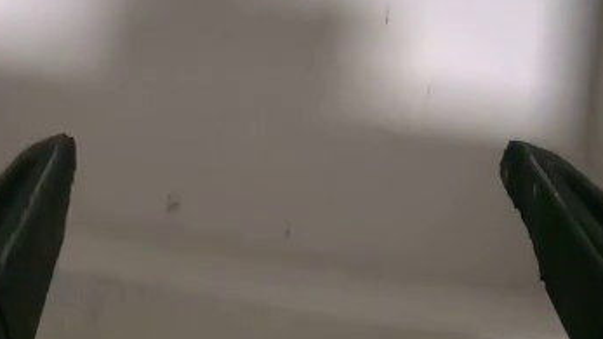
- distance camera to the spot at pixel column 110, row 99: 27cm.
- estimated 3D distance, the spot at pixel column 110, row 99 to the spot at pixel column 508, row 49: 20cm.
- estimated 3D distance, the spot at pixel column 430, row 240 to the spot at pixel column 219, row 206: 10cm.
- estimated depth of the spot at pixel column 437, row 25: 29cm.
- measured distance the spot at pixel column 471, row 266 to the spot at pixel column 437, row 25: 12cm.
- lens-to-spot at pixel column 219, row 206 distance: 27cm.
